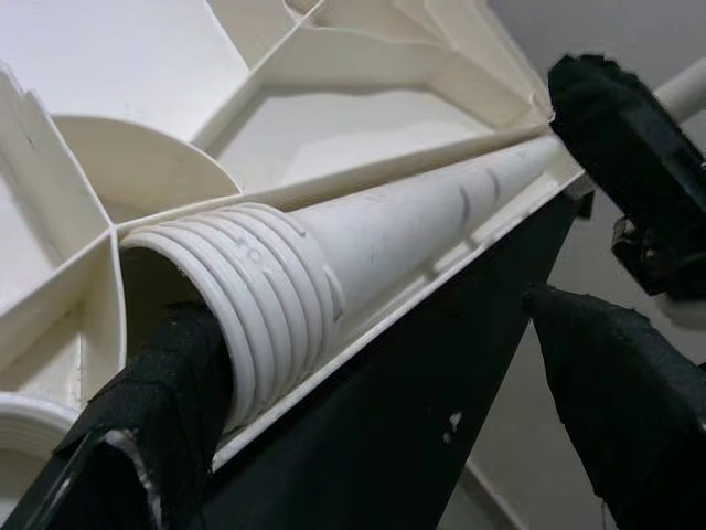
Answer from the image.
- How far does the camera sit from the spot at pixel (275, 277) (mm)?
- Roughly 87 mm.
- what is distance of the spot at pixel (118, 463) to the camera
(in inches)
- Roughly 2.3 in.
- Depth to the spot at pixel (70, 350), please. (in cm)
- Roughly 10.3 cm.
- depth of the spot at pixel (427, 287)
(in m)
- Roughly 0.182 m.
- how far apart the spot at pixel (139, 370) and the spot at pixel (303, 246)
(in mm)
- Roughly 39 mm.
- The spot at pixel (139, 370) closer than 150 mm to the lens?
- Yep.
